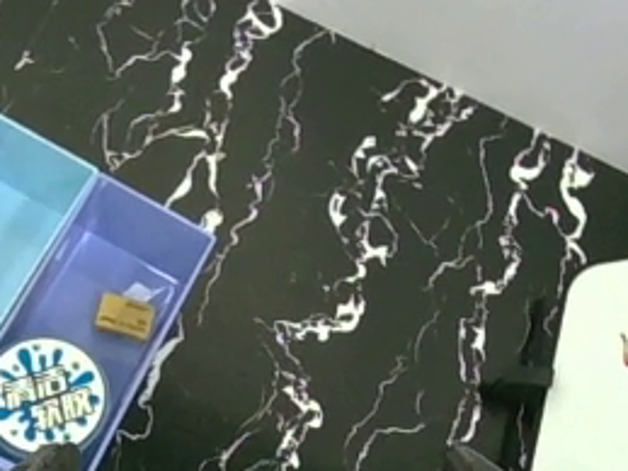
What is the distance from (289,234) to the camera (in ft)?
2.055

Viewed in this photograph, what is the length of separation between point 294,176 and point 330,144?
39mm

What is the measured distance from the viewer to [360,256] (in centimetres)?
63.5

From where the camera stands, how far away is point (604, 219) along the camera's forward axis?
2.338 feet

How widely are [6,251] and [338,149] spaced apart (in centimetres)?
23.7

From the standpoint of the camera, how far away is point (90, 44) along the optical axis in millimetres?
642

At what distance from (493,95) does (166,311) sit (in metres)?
0.311

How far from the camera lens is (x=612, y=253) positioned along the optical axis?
70.1 centimetres

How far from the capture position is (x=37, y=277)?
0.490 meters

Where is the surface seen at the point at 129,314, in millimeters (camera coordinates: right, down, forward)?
(-108, 46, 550)

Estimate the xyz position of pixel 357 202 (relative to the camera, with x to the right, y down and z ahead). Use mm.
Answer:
(29, -21, 653)

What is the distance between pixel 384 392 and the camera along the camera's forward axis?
0.598 metres

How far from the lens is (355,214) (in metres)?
0.648

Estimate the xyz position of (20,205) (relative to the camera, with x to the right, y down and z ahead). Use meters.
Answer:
(-0.178, -0.018, 0.572)

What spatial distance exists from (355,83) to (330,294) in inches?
6.54

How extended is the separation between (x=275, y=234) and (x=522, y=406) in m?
0.197

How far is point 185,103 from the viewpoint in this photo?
2.116 feet
